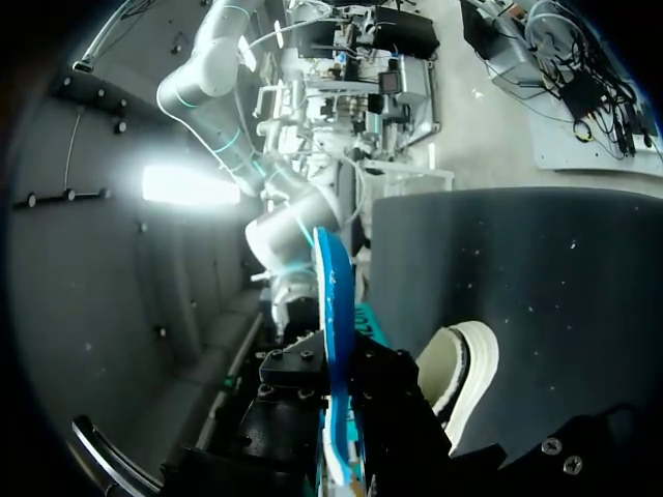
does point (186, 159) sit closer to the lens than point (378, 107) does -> No.
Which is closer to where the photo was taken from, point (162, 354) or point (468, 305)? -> Comparing how far point (162, 354) and point (468, 305) are from the camera, the nearer is point (468, 305).
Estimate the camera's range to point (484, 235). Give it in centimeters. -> Seen from the camera, point (484, 235) lies at a depth of 20 cm.
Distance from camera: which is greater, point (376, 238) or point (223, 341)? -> Ranking point (376, 238) and point (223, 341) by depth, the farther comes out as point (223, 341).
